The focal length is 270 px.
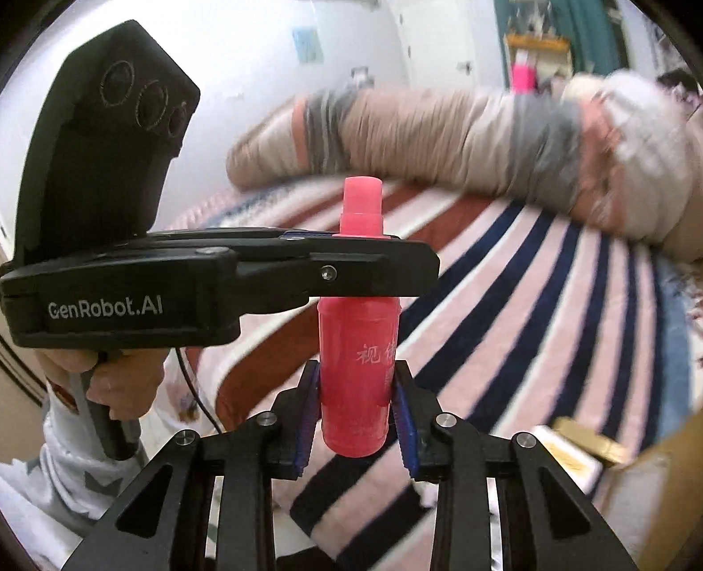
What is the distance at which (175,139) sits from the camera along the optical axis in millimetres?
103

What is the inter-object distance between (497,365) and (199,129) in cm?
229.2

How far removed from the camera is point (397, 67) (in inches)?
95.73

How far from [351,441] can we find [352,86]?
0.80 m

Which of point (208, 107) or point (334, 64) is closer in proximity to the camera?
point (208, 107)

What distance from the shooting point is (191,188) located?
176.4cm

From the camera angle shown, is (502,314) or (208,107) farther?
(208,107)

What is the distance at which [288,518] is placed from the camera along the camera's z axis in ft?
0.56

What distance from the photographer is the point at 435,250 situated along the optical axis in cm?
41.6

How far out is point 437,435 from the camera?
0.07 metres

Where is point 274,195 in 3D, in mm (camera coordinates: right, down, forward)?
(-229, -272, 765)

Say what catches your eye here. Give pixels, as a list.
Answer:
- white case (565,457)
- gold box (591,439)

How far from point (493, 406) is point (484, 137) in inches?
18.95

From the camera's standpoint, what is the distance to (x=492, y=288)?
329 mm

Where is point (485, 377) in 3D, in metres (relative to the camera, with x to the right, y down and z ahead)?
(0.134, 0.090, 0.239)

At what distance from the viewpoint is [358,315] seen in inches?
3.59

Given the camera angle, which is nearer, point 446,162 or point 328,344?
point 328,344

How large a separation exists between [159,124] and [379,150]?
0.59 meters
